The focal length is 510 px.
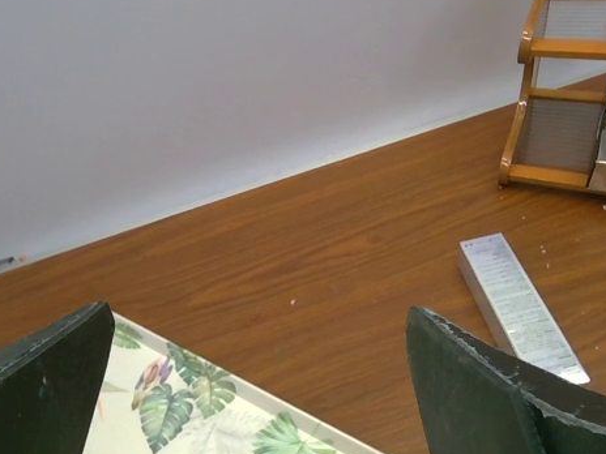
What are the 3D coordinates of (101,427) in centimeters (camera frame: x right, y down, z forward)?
(-19.5, 19.4, 48.0)

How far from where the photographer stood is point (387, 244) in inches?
23.03

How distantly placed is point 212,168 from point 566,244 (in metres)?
0.449

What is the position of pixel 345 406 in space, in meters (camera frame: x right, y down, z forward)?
(0.038, 0.163, 0.459)

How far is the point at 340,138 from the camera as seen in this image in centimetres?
72.9

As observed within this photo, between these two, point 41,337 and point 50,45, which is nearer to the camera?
point 41,337

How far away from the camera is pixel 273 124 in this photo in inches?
27.19

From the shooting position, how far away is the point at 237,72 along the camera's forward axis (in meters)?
0.628

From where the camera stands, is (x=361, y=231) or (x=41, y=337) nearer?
(x=41, y=337)

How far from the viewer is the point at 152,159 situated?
674 mm

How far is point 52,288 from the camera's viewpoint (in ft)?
2.084

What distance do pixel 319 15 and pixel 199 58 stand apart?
0.152 metres

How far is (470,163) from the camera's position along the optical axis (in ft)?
2.150

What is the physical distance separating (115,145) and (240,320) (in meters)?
0.287

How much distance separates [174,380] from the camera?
50.3cm

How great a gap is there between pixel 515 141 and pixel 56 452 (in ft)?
1.979

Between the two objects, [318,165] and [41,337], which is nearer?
[41,337]

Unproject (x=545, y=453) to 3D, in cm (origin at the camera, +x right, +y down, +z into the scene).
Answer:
(3.5, 3.2, 7.3)

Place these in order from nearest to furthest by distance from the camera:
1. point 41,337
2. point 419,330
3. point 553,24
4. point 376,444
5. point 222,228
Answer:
point 41,337 < point 419,330 < point 376,444 < point 553,24 < point 222,228

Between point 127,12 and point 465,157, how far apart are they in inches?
17.39

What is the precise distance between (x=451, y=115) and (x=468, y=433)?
689mm

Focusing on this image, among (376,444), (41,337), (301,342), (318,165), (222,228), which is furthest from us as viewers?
(318,165)

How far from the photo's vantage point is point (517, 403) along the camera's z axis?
8.1 cm
